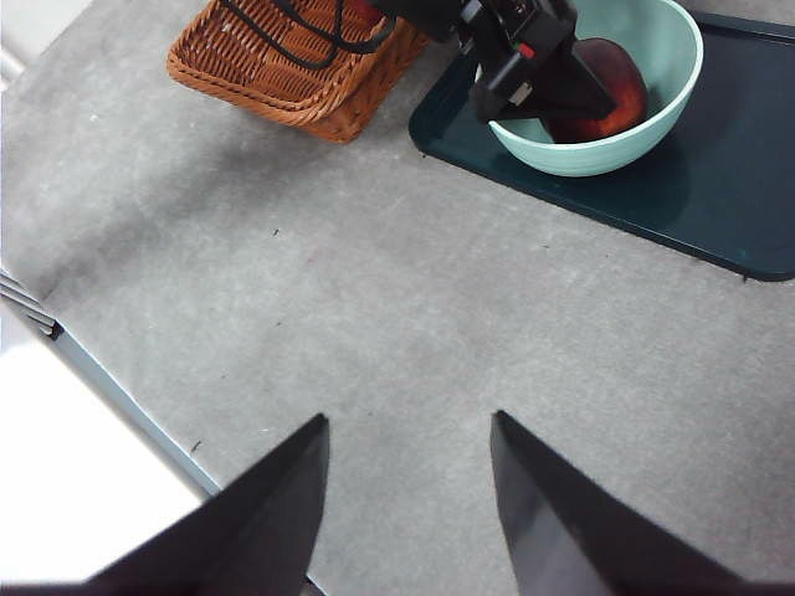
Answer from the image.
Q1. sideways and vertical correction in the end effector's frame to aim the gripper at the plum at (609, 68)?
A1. 10.7 cm to the right, then 7.7 cm up.

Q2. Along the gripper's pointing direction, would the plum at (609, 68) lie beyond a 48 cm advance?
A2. no

